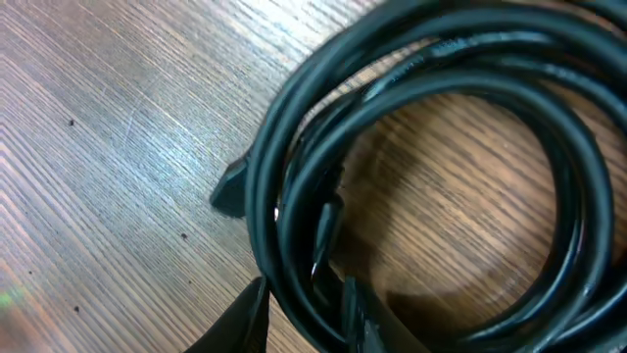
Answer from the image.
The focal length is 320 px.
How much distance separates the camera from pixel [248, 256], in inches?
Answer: 5.3 inches
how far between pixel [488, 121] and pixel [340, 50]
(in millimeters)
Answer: 51 millimeters
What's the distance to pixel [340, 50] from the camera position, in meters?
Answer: 0.074 meters
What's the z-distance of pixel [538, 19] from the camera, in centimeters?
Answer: 6.8 centimeters
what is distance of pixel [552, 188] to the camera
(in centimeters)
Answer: 9.0 centimeters
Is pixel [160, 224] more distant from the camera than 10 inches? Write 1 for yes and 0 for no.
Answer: 0
